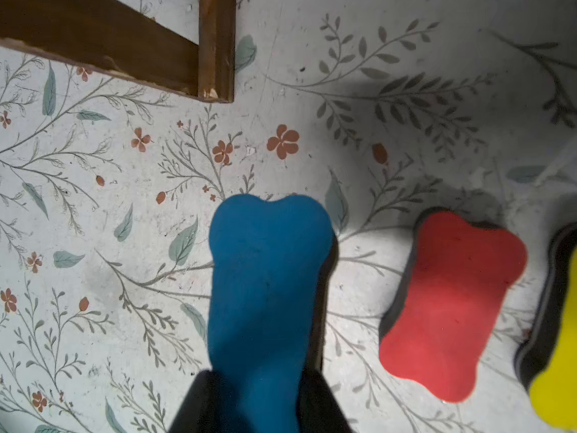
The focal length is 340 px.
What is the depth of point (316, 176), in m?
0.175
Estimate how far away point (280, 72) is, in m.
0.178
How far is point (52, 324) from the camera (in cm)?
26.0
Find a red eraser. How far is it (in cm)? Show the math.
Position in the image: (466, 264)
Edge pixels: (417, 381), (478, 225)
Span in pixels = √((478 - 417)² + (381 - 225)²) = 168 px
Real span ≈ 6.7 cm
Distance from the camera = focal length · real span / span in pixels = 340 · 6.7 / 168 = 13.6 cm
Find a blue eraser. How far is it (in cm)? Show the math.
Position in the image: (273, 241)
Edge pixels: (208, 336), (306, 351)
Span in pixels = √((306 - 208)² + (351 - 336)²) = 99 px
Real span ≈ 2.6 cm
Distance from the camera = focal length · real span / span in pixels = 340 · 2.6 / 99 = 8.9 cm
